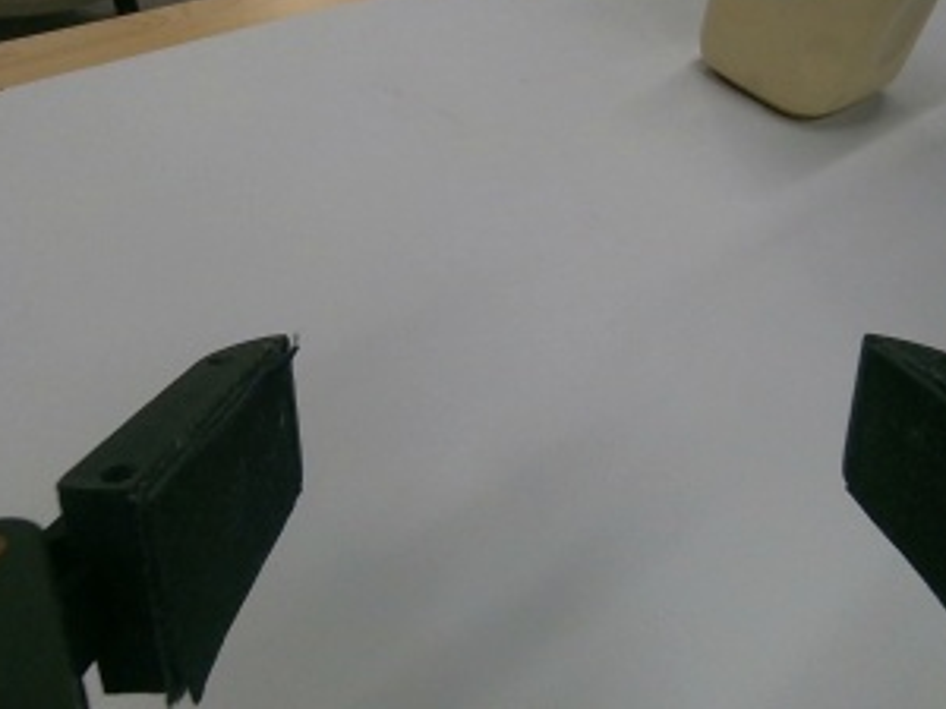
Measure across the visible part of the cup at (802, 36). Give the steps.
True size ≈ 9.6 cm
Endpoints: (701, 36), (919, 36)
Size in pixels = 919 − 701 = 218 px
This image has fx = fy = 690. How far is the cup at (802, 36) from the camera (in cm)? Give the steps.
Distance = focal length × true size / size in pixels = 690 × 9.6 / 218 = 30.4 cm
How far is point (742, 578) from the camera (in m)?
0.177
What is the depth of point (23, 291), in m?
0.231
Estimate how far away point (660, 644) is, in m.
0.165
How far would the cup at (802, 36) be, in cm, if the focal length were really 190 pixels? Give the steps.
Distance = focal length × true size / size in pixels = 190 × 9.6 / 218 = 8.4 cm
